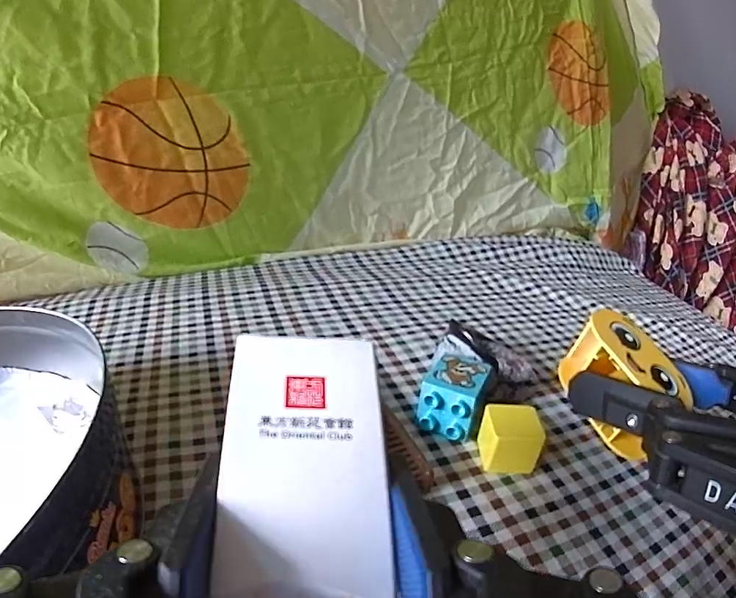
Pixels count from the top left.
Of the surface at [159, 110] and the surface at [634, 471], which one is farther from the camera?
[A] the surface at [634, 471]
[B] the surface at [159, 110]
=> B
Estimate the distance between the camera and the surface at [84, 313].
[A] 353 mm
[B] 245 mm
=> A
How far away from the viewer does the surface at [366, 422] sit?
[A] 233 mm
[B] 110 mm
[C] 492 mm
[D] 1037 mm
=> B
